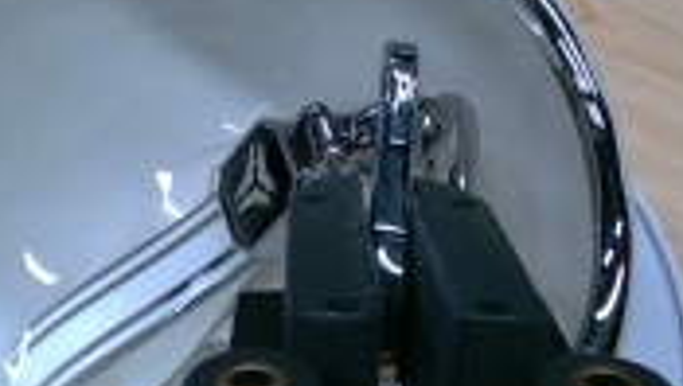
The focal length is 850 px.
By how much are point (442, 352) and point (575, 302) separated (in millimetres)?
25

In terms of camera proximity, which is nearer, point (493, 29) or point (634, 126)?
point (493, 29)

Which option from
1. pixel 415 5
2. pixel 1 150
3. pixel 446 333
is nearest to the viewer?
pixel 446 333

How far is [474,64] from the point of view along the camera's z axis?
0.338 ft

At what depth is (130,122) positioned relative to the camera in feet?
0.54

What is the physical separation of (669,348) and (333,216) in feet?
0.36

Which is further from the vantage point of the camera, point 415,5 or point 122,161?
point 122,161

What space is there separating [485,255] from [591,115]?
27 mm

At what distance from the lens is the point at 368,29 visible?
12.0 cm

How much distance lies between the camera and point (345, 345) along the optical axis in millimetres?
79

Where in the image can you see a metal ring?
(396, 95)

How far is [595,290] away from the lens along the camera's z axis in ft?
0.33

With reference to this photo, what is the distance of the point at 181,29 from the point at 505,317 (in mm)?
101

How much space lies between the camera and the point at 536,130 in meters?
0.11

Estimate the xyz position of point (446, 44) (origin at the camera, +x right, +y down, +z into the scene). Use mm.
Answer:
(13, -18, 106)

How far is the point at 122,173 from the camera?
0.549 feet

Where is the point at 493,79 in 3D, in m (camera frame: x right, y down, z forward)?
(0.018, -0.014, 0.105)

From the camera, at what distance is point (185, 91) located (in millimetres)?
164

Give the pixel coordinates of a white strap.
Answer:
(119, 321)
